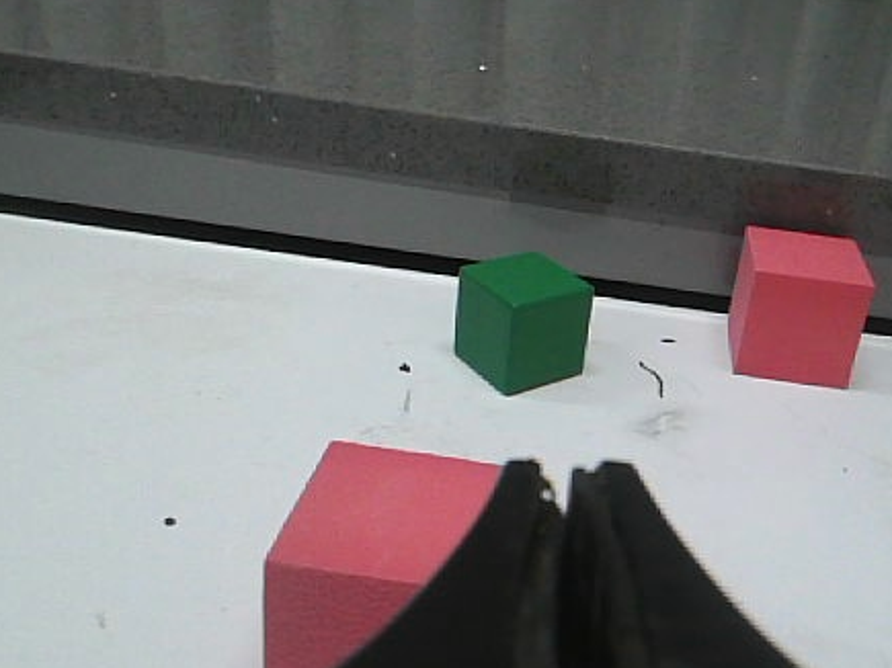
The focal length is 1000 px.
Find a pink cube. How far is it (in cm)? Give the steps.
Position in the image: (804, 289)
Edge pixels: (790, 379), (811, 235)
Size in pixels = √((811 − 790)² + (379 − 235)²) = 146 px
True size ≈ 7.8 cm
Distance from the camera = focal length × true size / size in pixels = 1000 × 7.8 / 146 = 53.4 cm
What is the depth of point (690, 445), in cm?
45.8
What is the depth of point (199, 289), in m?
0.53
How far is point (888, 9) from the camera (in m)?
1.10
